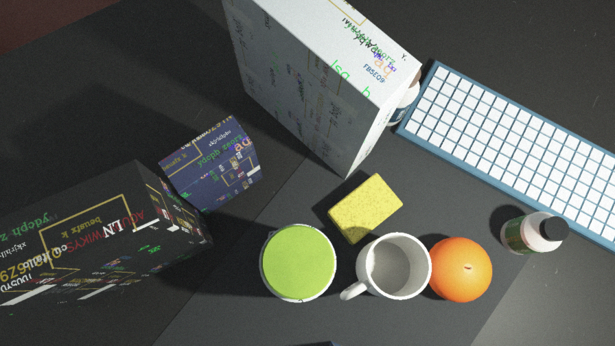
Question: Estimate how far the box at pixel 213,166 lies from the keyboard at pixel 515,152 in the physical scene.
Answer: around 43.1 cm

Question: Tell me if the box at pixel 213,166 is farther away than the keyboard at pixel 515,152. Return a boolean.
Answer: false

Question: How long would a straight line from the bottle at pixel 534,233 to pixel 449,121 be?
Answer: around 19.2 cm

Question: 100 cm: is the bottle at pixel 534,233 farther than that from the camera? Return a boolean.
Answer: false

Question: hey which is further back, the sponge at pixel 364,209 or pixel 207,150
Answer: the sponge at pixel 364,209

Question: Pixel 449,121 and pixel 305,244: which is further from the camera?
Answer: pixel 449,121

